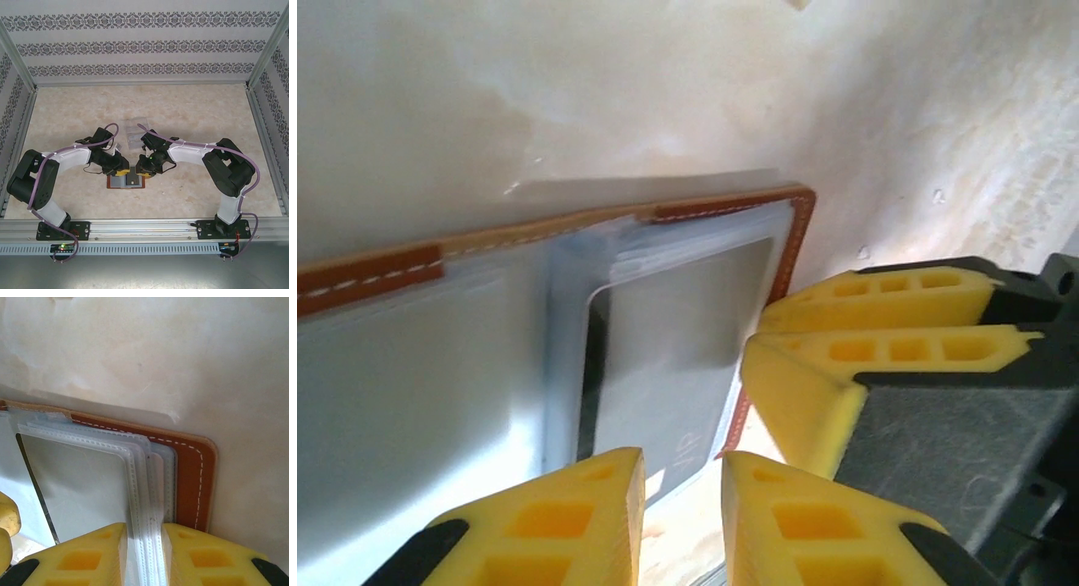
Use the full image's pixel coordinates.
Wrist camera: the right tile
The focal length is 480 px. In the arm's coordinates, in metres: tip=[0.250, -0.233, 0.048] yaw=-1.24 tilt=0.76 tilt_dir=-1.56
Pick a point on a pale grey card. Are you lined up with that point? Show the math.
Pale grey card: at (677, 343)
Going straight down, the gripper lands at: (613, 400)
Gap right in the picture: about 0.019 m
Gap up in the picture: about 0.006 m
Picture right, in the arm's axes = (cos(yaw), sin(yaw)) = (cos(-1.24), sin(-1.24)) = (0.325, -0.946)
Picture up, in the arm's axes = (-sin(yaw), cos(yaw)) = (0.946, 0.325)
Move = gap right * picture right + gap up * picture up = 0.019 * (0.325, -0.946) + 0.006 * (0.946, 0.325) = (0.012, -0.016) m
Target = tip + move = (0.250, -0.233) + (0.012, -0.016) = (0.262, -0.249) m
Length of the move = sqrt(0.012^2 + (-0.016)^2) = 0.02000 m
Lined up (within 0.02 m)? 0.02000 >= 0.02, so no
